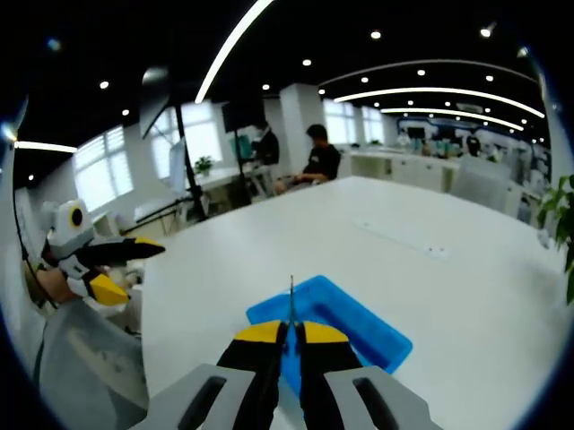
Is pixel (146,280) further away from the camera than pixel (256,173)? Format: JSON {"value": false}
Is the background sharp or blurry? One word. Blurry
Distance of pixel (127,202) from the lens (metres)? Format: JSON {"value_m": 2.8}
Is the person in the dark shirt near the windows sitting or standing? Sitting down
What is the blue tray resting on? The blue tray is on the white table.
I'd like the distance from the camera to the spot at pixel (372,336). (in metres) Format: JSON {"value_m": 0.2}
